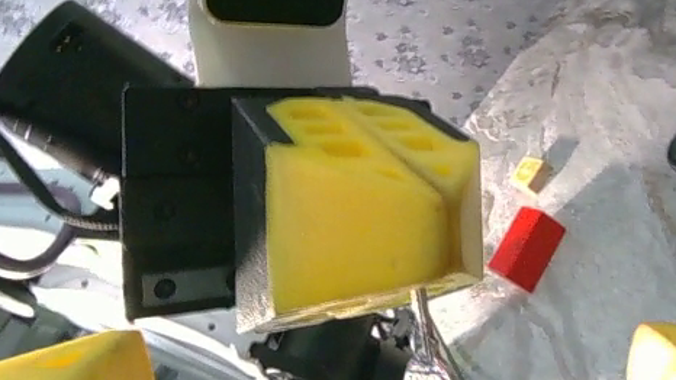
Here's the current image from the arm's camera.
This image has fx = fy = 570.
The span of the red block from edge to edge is 0.039 m.
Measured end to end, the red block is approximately 0.058 m.
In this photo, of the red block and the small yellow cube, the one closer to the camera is the red block.
